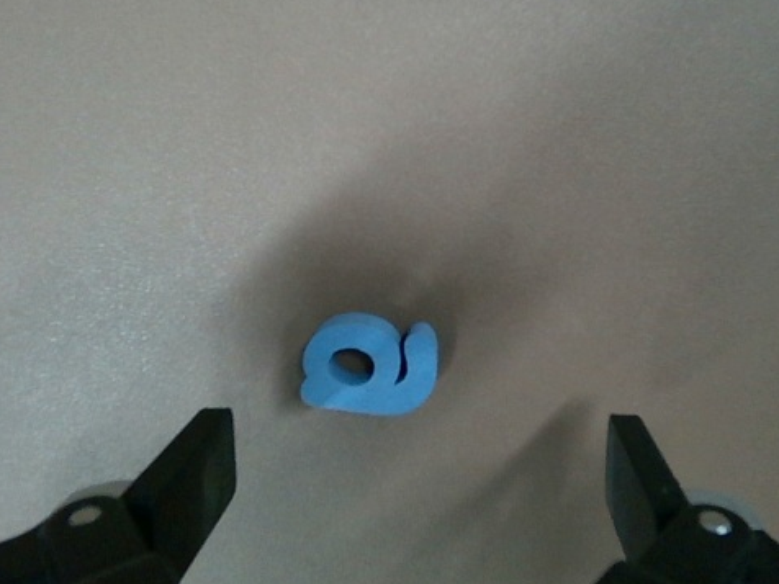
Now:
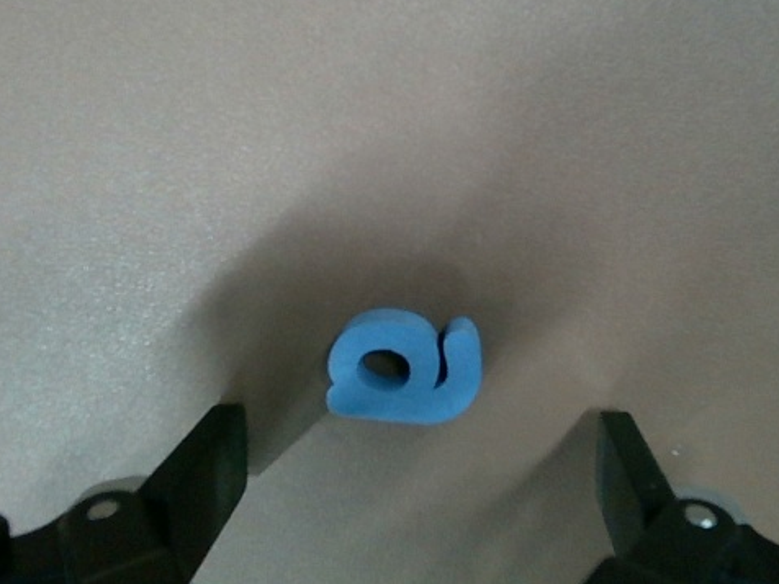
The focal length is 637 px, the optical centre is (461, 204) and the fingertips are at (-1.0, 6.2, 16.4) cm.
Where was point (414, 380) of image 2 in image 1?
[377, 376]
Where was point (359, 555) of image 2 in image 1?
[330, 534]
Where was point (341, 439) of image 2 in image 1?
[313, 427]
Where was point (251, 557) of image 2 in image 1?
[230, 534]
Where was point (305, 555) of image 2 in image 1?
[279, 533]
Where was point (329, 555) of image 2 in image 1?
[301, 534]
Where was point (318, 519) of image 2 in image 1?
[291, 500]
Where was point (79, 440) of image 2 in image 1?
[80, 424]
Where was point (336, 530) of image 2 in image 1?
[307, 511]
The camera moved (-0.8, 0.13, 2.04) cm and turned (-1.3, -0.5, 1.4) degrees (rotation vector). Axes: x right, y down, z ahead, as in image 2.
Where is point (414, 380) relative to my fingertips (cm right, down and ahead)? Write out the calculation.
In image 1: (377, 376)
Lens distortion: small
Without the rotation = (377, 376) rotated by (1.3, 0.5, -1.4) degrees = (387, 362)
Shift in x = 387 - 414 = -27 px
Pixels from centre = 387 - 461 = -74 px
Depth = (focal length * move right - pixels from centre * move ahead) / shift = (637 * (-0.8) - (-74) * 2.04) / (-27) = (-509.6 - (-150.96)) / (-27) = -358.64 / (-27) = 13.3 cm
Right of the camera = (x - centre x) * depth / focal length = (414 - 461) * 13.3 / 637 = -1.0 cm
Down from the camera = (y - centre y) * depth / focal length = (380 - 204) * 13.3 / 637 = 3.7 cm
From the fingertips = (right, down, depth) - fingertips = (-1.0, 3.7, 13.3) - (-1.0, 6.2, 16.4) = (0.0, -2.5, -3.1) cm
Between the fingers? no
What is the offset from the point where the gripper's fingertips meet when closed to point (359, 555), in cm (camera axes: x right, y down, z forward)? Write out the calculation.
In image 1: (330, 534)
Lens distortion: small
Without the rotation = (330, 534) rotated by (1.3, 0.5, -1.4) degrees = (345, 518)
Shift in y = 518 - 555 = -37 px
Pixels from centre = 518 - 204 = 314 px
Depth = (focal length * move down - pixels from centre * move ahead) / shift = (637 * 0.13 - 314 * 2.04) / (-37) = (82.81 - 640.56) / (-37) = -557.75 / (-37) = 15.1 cm
Right of the camera = (x - centre x) * depth / focal length = (359 - 461) * 15.1 / 637 = -2.4 cm
Down from the camera = (y - centre y) * depth / focal length = (555 - 204) * 15.1 / 637 = 8.3 cm
From the fingertips = (right, down, depth) - fingertips = (-2.4, 8.3, 15.1) - (-1.0, 6.2, 16.4) = (-1.4, 2.1, -1.3) cm
Between the fingers? no
